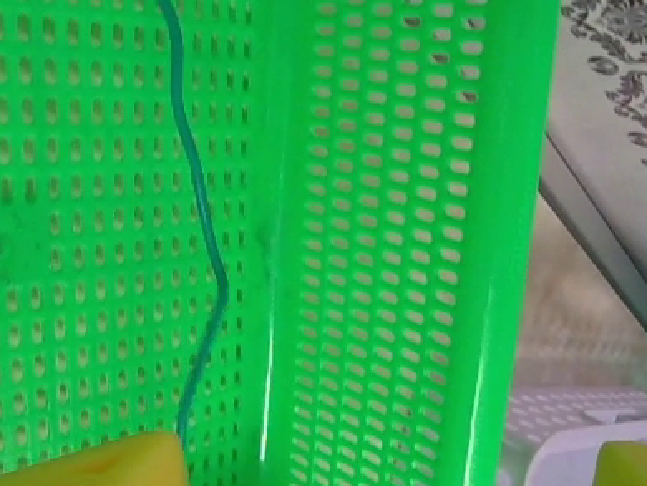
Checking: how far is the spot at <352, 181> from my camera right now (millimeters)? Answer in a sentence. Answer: The camera is separated from the spot at <352, 181> by 231 millimeters.
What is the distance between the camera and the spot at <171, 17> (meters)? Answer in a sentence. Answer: From the viewpoint of this photo, the spot at <171, 17> is 0.216 meters away.
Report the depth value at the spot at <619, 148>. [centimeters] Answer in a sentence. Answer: The camera is separated from the spot at <619, 148> by 35.5 centimeters.
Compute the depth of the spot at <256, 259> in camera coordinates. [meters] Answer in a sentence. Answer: The distance between the lens and the spot at <256, 259> is 0.256 meters.
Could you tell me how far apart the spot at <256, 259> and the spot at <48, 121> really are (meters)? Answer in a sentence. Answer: From the spot at <256, 259> to the spot at <48, 121> it is 0.088 meters.
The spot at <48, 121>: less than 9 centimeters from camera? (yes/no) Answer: no
